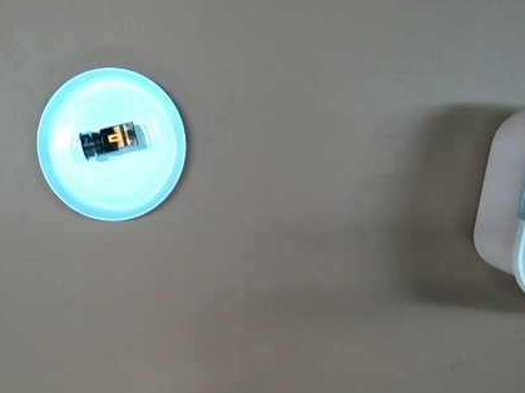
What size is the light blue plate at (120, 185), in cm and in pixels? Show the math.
Real size ≈ 18.4 cm
Edge pixels: (112, 68), (112, 219)
Size in pixels = 219 - 68 = 151 px
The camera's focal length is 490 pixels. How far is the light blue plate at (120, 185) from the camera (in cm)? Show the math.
Distance from the camera = focal length × real size / size in pixels = 490 × 18.4 / 151 = 59.7 cm
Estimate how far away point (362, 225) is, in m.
0.622
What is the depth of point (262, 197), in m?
0.620
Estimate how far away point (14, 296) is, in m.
0.652
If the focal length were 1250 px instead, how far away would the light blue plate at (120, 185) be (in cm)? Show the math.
Distance from the camera = focal length × real size / size in pixels = 1250 × 18.4 / 151 = 152.3 cm
